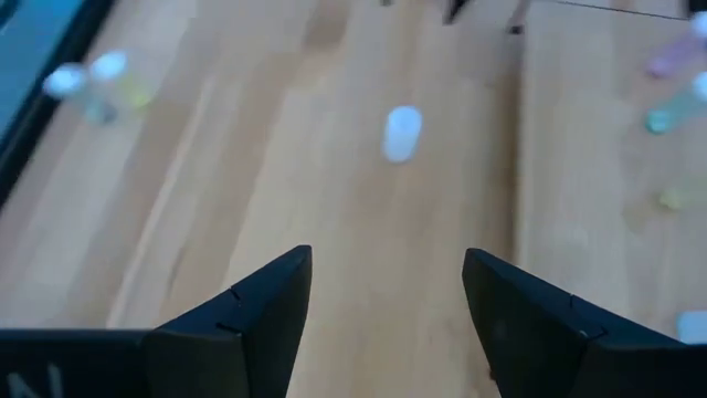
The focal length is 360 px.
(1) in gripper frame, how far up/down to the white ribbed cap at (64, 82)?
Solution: up 48 millimeters
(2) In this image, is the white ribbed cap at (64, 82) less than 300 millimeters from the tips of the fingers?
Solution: nope
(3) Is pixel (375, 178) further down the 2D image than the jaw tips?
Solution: nope
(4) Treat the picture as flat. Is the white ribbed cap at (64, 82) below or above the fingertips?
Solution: above
